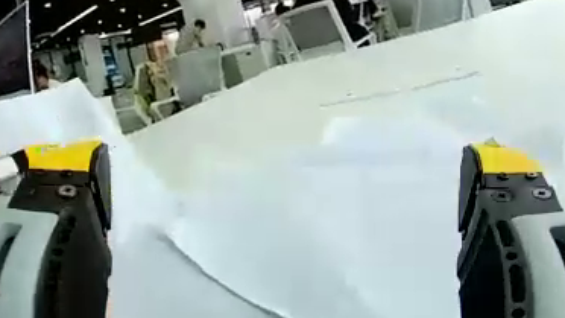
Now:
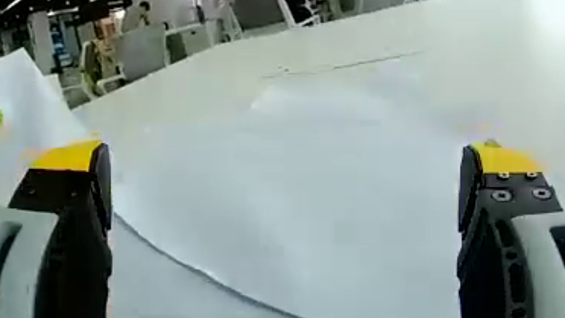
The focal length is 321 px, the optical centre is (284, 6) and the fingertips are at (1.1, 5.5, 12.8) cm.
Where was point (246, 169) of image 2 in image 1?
[313, 204]
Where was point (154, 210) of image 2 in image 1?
[217, 246]
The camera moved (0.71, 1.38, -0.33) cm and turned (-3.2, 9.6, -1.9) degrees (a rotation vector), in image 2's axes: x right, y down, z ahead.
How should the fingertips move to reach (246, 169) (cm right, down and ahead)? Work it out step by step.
In image 1: (313, 204)
Lens distortion: too large to triangulate
Depth by eye ≈ 25.8 cm
Right of the camera ≈ -3.4 cm
Down from the camera ≈ 14.5 cm
From the fingertips = (right, down, depth) - fingertips = (-3.4, 14.5, 25.8) - (1.1, 5.5, 12.8) = (-4.5, 9.0, 13.0) cm
If I closed now, would that point be between the fingertips? no
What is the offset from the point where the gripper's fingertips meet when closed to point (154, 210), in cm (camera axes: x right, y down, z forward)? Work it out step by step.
In image 1: (217, 246)
Lens distortion: too large to triangulate
Depth by eye ≈ 20.6 cm
Right of the camera ≈ -10.6 cm
Down from the camera ≈ 16.6 cm
From the fingertips = (right, down, depth) - fingertips = (-10.6, 16.6, 20.6) - (1.1, 5.5, 12.8) = (-11.7, 11.1, 7.8) cm
If I closed now, would that point be between the fingertips? no
